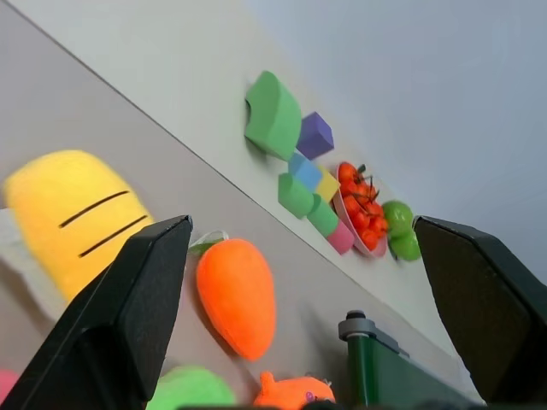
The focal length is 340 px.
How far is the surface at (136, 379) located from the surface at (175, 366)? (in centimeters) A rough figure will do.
About 18 cm
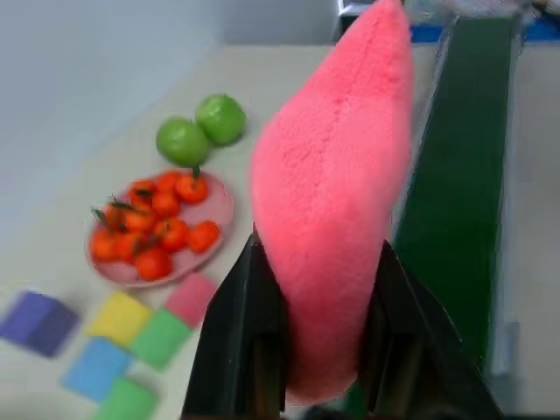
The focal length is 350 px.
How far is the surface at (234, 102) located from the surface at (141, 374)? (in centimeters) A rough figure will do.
About 39 cm
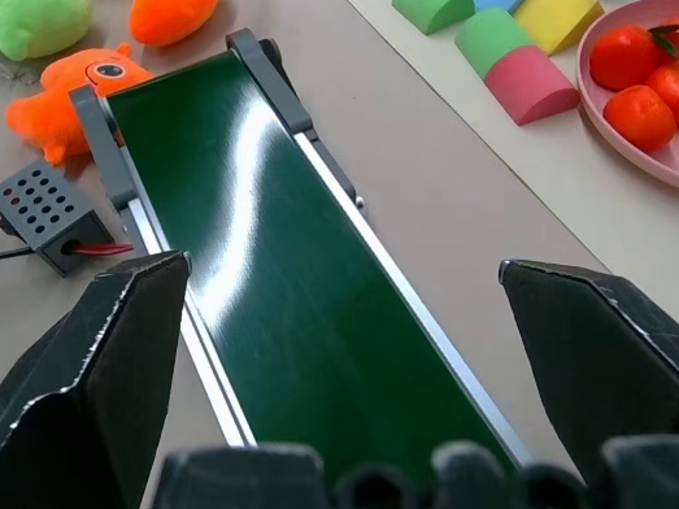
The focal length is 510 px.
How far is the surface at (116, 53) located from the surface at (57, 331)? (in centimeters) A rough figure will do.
About 33 cm
